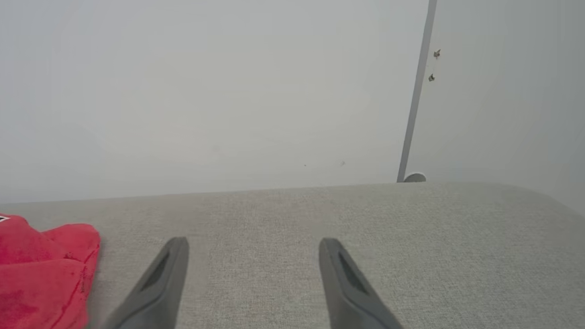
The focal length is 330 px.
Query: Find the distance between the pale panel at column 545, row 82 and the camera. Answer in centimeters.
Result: about 65.0 cm
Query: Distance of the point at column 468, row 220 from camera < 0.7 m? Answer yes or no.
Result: yes
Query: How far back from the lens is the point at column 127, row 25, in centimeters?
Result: about 46.5 cm
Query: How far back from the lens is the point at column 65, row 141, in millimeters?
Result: about 518 mm
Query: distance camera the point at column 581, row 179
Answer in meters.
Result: about 0.752 m
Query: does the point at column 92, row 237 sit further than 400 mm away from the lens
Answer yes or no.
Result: no
